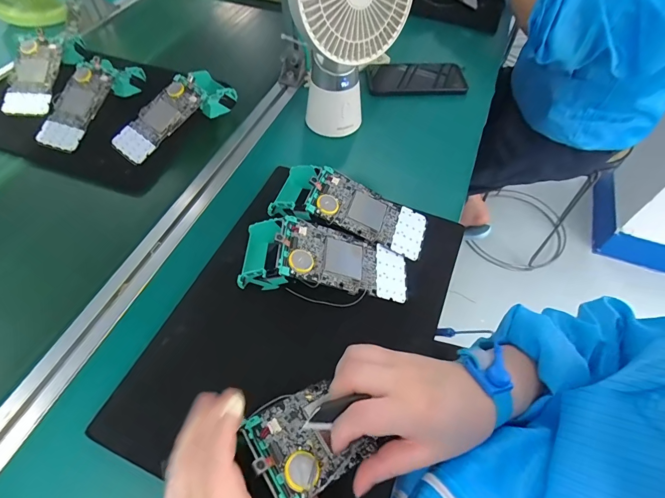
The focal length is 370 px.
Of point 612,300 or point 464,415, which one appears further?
point 612,300

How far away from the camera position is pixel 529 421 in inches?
11.51

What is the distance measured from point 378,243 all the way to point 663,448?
0.872 feet

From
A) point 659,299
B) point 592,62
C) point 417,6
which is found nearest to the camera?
point 592,62

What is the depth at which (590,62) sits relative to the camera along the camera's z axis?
58.5 centimetres

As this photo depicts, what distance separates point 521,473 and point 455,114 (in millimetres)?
547

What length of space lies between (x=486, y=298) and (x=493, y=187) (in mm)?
409

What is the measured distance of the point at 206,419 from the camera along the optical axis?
243mm

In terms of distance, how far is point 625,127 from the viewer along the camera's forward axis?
0.70 metres

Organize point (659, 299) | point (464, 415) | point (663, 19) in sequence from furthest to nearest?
point (659, 299) → point (663, 19) → point (464, 415)

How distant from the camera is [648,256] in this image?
1119 millimetres

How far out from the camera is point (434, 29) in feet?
2.25

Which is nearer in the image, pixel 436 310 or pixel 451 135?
pixel 436 310

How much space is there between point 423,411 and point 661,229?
1192 mm

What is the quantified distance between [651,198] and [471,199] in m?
0.49

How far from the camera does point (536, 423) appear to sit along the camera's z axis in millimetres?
290

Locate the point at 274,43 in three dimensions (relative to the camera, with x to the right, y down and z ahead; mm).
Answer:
(-95, -340, 608)

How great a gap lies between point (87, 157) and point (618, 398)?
0.61 m

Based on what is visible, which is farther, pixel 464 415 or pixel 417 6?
pixel 417 6

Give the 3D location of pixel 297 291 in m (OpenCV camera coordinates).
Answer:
(-0.036, 0.043, 0.368)

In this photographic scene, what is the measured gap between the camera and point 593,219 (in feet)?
3.60

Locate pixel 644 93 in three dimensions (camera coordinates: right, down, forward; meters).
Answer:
(0.539, -0.270, 0.634)

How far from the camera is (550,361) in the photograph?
0.30 meters
